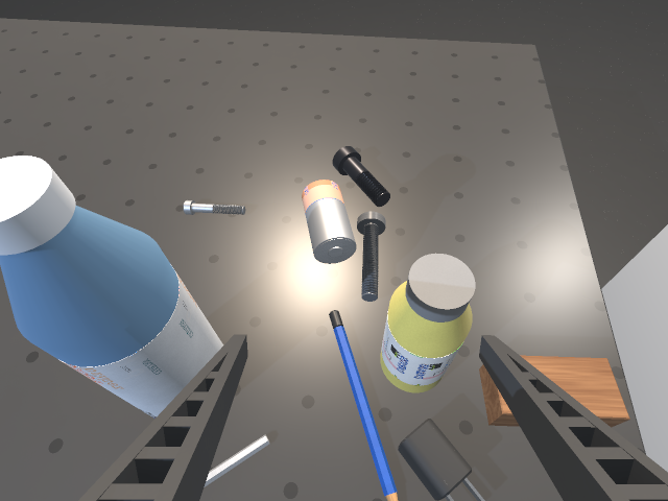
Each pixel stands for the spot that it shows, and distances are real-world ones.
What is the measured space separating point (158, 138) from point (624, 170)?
1.607m

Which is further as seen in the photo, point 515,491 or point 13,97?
point 13,97

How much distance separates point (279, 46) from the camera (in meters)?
0.513

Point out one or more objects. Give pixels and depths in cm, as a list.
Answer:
- battery (328, 222): 29.1 cm
- bolt (371, 233): 30.4 cm
- pencil (364, 409): 23.7 cm
- charger (436, 461): 20.3 cm
- block (572, 378): 22.4 cm
- bottle (427, 323): 18.4 cm

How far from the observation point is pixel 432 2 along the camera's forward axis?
7.458ft

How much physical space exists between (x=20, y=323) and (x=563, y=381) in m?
0.262

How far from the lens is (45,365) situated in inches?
10.48

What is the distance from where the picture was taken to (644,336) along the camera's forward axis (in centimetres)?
74.1

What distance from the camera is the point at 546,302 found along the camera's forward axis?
284mm

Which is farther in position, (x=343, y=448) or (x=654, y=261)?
(x=654, y=261)

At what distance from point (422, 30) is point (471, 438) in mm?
2276

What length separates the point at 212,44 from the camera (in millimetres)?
521

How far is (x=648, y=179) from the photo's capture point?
4.572 feet

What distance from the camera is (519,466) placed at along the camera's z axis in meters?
0.223

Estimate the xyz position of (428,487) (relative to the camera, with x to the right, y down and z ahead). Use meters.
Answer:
(0.050, 0.126, 0.208)

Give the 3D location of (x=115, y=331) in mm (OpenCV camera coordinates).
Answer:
(-81, 30, 146)

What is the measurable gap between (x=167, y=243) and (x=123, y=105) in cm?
22.1

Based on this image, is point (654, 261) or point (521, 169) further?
point (654, 261)
